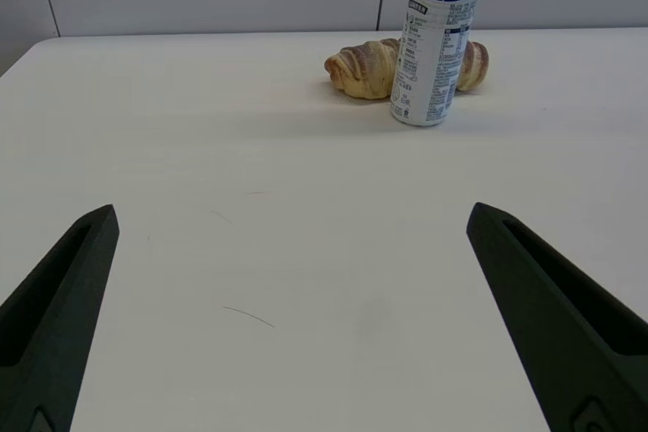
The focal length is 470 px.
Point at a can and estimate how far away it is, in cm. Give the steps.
Location: (445, 46)
Endpoints: (401, 38), (464, 51)
Apparent size = √((464 - 401)² + (51 - 38)²) = 64 px
Real size ≈ 4.8 cm
Depth = focal length × real size / apparent size = 470 × 4.8 / 64 = 35.2 cm
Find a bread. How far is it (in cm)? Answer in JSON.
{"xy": [361, 66], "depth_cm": 41.1}
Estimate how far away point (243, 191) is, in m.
0.331
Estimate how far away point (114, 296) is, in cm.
26.0
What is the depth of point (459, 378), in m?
0.217
